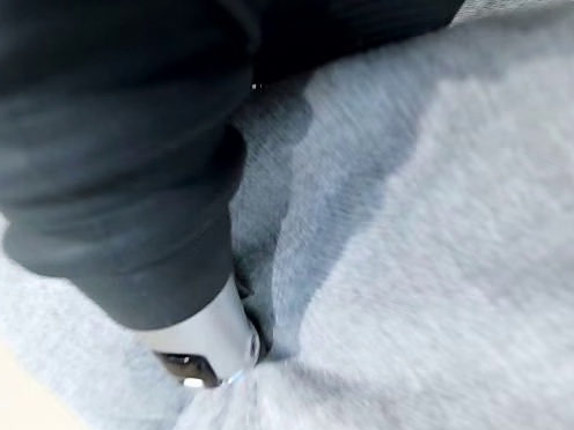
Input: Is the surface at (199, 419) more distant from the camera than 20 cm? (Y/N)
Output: N
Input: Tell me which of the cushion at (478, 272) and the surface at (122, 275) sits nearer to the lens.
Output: surface at (122, 275)
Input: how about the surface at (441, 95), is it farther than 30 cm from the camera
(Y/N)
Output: N
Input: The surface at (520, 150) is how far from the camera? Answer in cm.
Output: 10.4
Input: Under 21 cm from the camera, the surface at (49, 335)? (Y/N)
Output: Y
